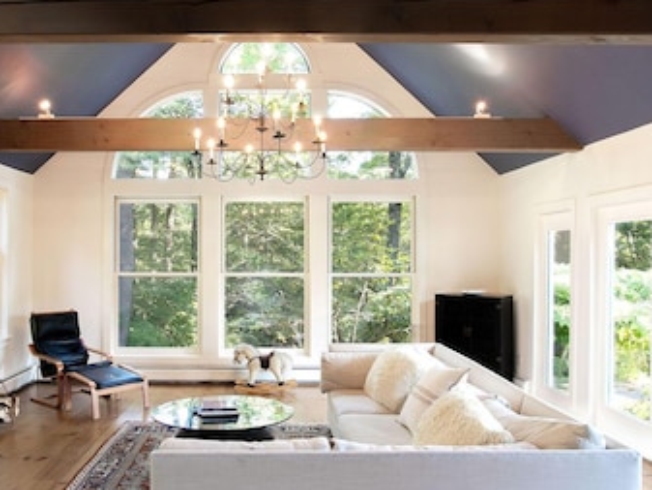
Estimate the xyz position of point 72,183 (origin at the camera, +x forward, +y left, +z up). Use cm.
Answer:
(641, 289, 70)

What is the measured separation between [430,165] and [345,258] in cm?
142

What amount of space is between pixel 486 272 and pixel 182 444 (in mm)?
5260

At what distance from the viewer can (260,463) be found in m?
2.10

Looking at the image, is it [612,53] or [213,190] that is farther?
[213,190]

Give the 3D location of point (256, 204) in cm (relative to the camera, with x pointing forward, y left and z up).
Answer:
(670, 82, 46)

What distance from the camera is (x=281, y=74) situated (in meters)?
6.58

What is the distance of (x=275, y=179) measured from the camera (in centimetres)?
660

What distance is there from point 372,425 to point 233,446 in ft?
5.37

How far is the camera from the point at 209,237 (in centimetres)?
655

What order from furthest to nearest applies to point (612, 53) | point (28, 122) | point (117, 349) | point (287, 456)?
point (117, 349), point (28, 122), point (612, 53), point (287, 456)

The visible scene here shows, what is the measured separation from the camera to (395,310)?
6821 millimetres

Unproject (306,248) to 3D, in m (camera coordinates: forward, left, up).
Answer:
(6.70, 0.25, -0.05)

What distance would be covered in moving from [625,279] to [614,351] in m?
0.60

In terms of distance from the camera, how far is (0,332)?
224 inches

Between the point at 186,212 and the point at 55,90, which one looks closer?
the point at 55,90

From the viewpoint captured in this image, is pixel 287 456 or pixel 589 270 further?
pixel 589 270

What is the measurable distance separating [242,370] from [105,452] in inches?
94.1

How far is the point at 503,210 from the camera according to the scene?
22.4 feet

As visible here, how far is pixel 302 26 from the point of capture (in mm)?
2340

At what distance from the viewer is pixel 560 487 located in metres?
2.23

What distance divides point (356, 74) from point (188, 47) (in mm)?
1909

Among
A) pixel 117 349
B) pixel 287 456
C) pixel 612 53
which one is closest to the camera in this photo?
pixel 287 456
